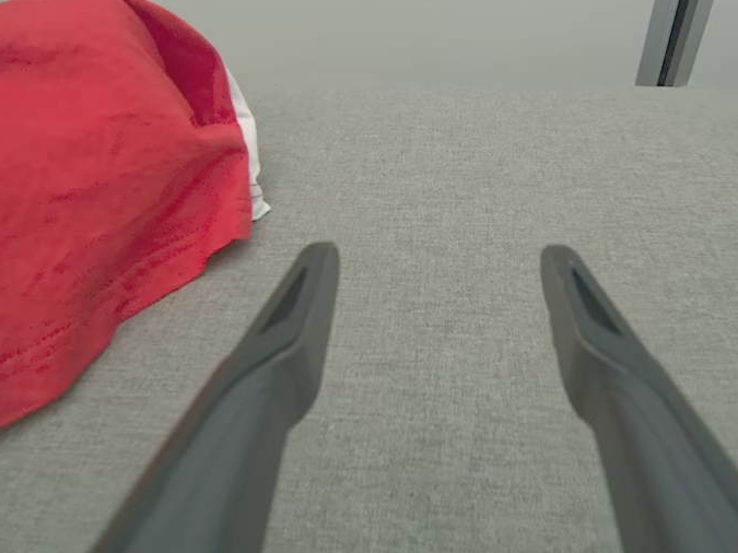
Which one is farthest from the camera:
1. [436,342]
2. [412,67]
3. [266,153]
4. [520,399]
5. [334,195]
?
[412,67]

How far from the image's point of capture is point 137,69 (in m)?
0.220

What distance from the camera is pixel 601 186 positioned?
10.04 inches

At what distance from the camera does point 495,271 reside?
0.220 metres

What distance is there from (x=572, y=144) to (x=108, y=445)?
259 mm

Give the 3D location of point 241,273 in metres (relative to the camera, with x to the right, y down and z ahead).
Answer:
(-0.053, -0.002, 0.238)

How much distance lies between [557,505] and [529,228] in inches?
4.84

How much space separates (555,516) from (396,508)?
46 mm

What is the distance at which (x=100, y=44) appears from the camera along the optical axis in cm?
21.5

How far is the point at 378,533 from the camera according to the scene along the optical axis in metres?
0.157

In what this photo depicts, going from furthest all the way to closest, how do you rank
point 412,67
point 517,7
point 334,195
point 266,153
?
point 412,67, point 517,7, point 266,153, point 334,195

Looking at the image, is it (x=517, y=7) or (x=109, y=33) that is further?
(x=517, y=7)

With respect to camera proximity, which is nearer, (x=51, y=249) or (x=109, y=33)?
(x=51, y=249)

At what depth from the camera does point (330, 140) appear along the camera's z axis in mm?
323

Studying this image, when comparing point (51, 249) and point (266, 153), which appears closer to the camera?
point (51, 249)

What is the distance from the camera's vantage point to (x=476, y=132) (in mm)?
313

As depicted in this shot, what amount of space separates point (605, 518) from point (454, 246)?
12.3cm

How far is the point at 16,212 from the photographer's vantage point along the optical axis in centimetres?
19.2

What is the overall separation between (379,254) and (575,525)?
13.0cm

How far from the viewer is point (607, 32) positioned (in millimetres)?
593

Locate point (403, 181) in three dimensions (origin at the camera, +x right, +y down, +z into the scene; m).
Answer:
(0.018, -0.049, 0.276)

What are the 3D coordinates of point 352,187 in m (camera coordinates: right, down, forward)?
(-0.008, -0.046, 0.278)

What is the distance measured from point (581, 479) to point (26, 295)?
0.607 feet
